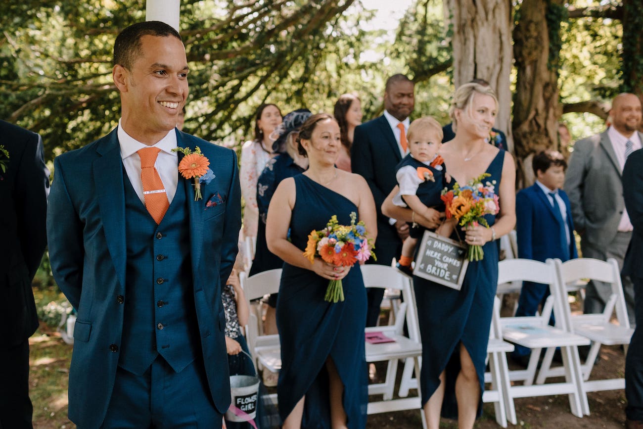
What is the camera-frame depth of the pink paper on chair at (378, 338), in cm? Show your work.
Opposite edges: (365, 340), (395, 340)
Physical span across the line of sight ≈ 24.7 cm
Apparent span = 395 − 365 = 30 px
Focal length ≈ 600 px
Distance = focal length × physical span / apparent span = 600 × 24.7 / 30 = 494.0 cm
